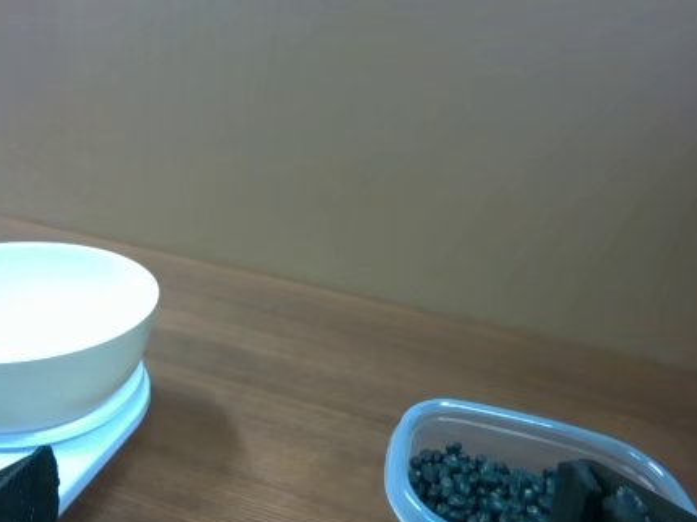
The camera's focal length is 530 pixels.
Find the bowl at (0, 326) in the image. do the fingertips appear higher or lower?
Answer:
Lower.
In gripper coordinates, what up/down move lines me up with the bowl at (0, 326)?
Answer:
Down: 0.113 metres.
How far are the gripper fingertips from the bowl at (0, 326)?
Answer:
0.371 metres.
